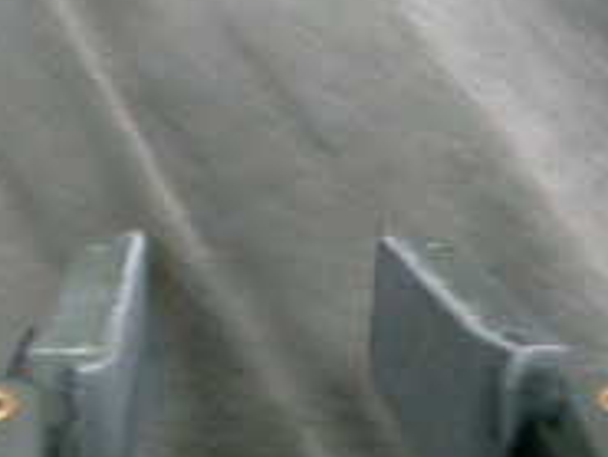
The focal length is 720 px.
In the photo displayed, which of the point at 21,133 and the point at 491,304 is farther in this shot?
the point at 21,133

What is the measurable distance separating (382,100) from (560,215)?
0.188ft

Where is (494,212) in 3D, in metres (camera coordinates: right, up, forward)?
(0.048, 0.004, 0.194)

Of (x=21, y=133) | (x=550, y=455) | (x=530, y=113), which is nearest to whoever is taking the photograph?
(x=550, y=455)

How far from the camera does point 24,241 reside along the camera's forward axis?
14.8 cm

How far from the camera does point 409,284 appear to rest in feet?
0.32

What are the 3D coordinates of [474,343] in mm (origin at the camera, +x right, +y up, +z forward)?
(18, -12, 80)

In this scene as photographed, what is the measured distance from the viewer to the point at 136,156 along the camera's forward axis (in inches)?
6.46

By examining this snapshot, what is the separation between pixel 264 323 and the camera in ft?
0.53

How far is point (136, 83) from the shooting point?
0.563 ft

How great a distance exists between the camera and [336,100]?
0.623 ft

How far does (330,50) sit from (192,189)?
0.06 metres

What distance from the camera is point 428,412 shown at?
92 mm

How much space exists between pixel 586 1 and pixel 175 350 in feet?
0.56

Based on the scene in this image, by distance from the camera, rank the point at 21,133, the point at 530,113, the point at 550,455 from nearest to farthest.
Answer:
the point at 550,455 < the point at 21,133 < the point at 530,113

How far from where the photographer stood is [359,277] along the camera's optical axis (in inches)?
6.93

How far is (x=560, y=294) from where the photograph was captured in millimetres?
193

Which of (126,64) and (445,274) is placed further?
(126,64)

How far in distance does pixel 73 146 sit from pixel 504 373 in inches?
4.60

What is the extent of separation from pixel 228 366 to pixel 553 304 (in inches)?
3.48

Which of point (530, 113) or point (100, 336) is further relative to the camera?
point (530, 113)

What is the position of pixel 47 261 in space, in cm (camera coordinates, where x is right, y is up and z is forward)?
(-5.6, -0.7, 14.9)

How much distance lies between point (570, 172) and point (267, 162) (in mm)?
90
